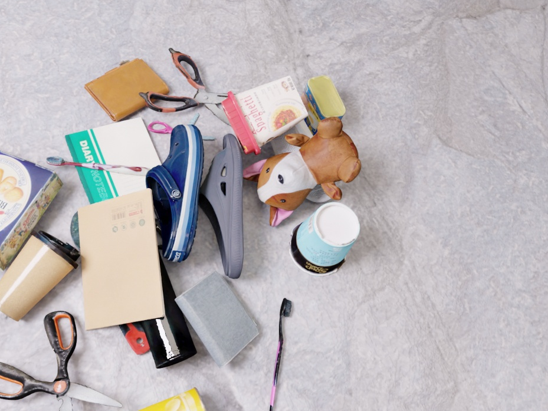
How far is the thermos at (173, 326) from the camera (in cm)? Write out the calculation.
Opposite edges: (158, 245), (194, 354)
Actual span across the view ≈ 18.9 cm
Span in pixels = √((194 - 158)² + (354 - 245)²) = 115 px
Focal length ≈ 540 px
Distance = focal length · actual span / span in pixels = 540 · 18.9 / 115 = 88.7 cm
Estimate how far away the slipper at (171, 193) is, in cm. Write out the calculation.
Opposite edges: (182, 124), (167, 260)
Actual span across the view ≈ 23.3 cm
Span in pixels = √((182 - 167)² + (260 - 124)²) = 137 px
Distance = focal length · actual span / span in pixels = 540 · 23.3 / 137 = 91.8 cm
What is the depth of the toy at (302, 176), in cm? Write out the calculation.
Opposite edges: (257, 191), (357, 150)
Actual span across the view ≈ 18.7 cm
Span in pixels = √((357 - 257)² + (191 - 150)²) = 108 px
Distance = focal length · actual span / span in pixels = 540 · 18.7 / 108 = 93.5 cm
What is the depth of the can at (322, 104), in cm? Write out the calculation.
Opposite edges: (317, 76), (340, 118)
Actual span across the view ≈ 9.5 cm
Span in pixels = √((340 - 317)² + (118 - 76)²) = 48 px
Distance = focal length · actual span / span in pixels = 540 · 9.5 / 48 = 106.9 cm
